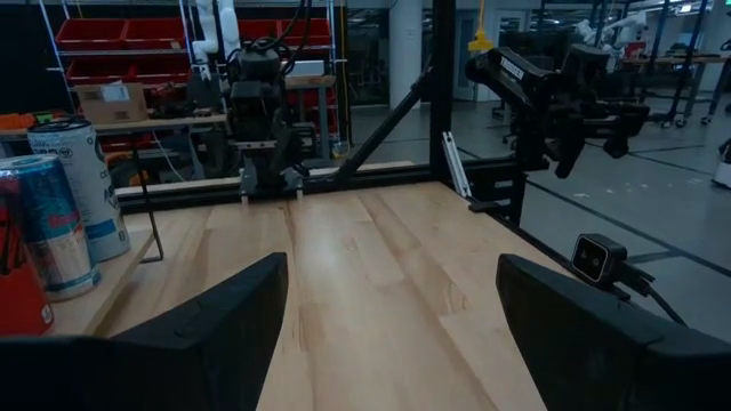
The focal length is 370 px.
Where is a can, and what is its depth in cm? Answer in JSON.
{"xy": [64, 138], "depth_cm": 37.2}
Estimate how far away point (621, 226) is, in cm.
251.2
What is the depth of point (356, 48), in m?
5.185
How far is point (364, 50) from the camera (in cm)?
521.6
